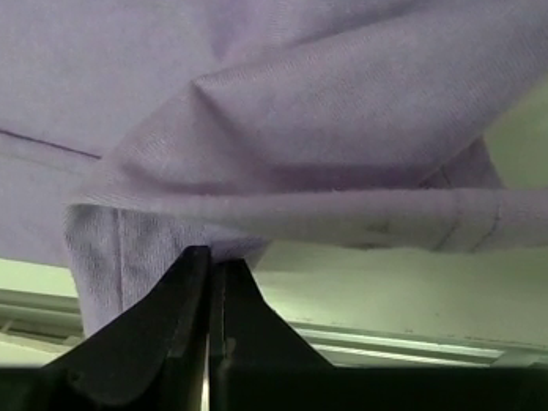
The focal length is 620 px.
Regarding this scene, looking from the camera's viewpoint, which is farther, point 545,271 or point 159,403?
point 545,271

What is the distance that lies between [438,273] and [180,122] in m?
0.10

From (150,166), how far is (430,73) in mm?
71

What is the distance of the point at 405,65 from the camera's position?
4.88 inches

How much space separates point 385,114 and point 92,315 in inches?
4.47

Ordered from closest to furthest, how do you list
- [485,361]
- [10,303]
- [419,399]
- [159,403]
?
[419,399] < [159,403] < [485,361] < [10,303]

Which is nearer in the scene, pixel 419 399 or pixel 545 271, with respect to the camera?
pixel 419 399

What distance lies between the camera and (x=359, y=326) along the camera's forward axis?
0.23 meters

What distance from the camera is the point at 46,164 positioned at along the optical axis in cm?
24.1

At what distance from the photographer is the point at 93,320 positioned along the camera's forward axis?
0.19 m

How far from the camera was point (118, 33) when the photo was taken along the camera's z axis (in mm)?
193

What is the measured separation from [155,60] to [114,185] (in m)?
0.05

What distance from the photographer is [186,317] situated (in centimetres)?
10.1

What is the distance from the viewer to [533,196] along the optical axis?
0.15 metres

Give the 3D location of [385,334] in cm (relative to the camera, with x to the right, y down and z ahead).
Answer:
(4.0, 4.6, 22.5)

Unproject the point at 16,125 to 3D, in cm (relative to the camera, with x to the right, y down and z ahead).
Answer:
(-10.2, -3.2, 23.7)

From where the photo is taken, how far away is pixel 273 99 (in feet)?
0.44

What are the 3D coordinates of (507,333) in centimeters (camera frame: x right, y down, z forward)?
(7.5, 4.1, 20.4)

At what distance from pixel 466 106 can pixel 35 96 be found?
0.16 meters

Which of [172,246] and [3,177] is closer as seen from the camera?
[172,246]

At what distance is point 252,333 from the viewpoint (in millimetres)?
94

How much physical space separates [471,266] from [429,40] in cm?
9.3

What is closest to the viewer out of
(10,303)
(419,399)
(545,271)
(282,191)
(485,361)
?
(419,399)
